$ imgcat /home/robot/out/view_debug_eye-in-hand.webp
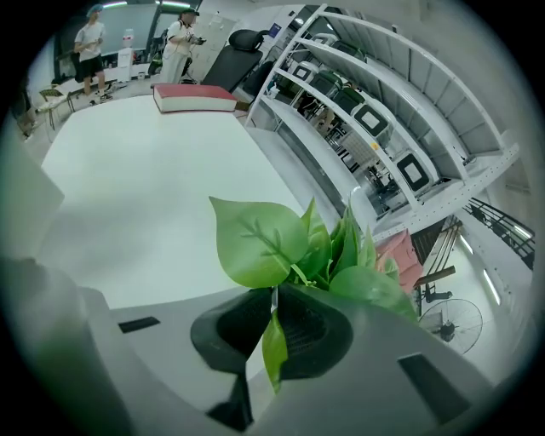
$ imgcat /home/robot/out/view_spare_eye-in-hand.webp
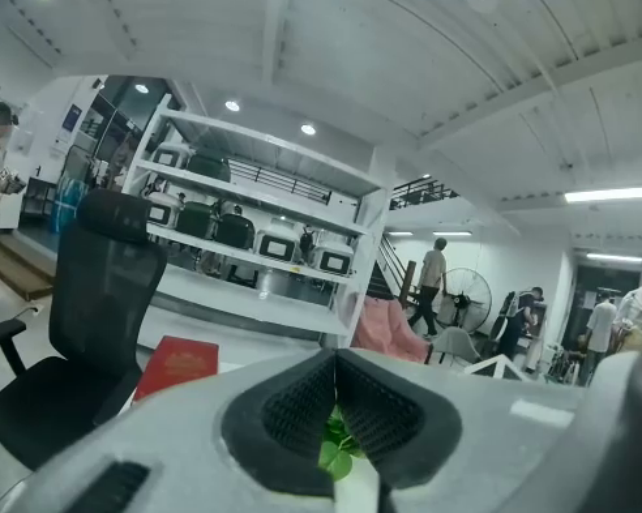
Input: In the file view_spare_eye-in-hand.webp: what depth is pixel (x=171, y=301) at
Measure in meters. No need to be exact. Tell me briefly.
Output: From the lens, pixel (x=171, y=301) is about 1.80 m away.
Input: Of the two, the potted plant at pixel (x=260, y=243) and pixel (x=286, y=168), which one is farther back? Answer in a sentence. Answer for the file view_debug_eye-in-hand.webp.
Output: Of the potted plant at pixel (x=260, y=243) and pixel (x=286, y=168), the one with the larger depth is pixel (x=286, y=168).
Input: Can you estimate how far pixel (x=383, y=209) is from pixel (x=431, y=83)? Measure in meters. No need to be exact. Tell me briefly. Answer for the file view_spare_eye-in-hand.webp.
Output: The distance separating pixel (x=431, y=83) and pixel (x=383, y=209) is roughly 1.35 m.
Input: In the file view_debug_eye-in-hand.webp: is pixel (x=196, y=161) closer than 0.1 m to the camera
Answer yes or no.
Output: No
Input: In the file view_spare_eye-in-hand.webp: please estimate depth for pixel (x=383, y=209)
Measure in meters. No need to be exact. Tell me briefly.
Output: The range from the camera to pixel (x=383, y=209) is 1.60 m.
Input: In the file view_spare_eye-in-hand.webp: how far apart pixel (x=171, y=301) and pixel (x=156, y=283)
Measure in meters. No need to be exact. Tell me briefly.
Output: The estimated distance from pixel (x=156, y=283) to pixel (x=171, y=301) is 1.58 m.
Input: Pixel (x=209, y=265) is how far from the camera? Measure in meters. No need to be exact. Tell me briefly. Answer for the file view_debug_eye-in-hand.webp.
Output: Looking through the camera, pixel (x=209, y=265) is about 0.17 m away.
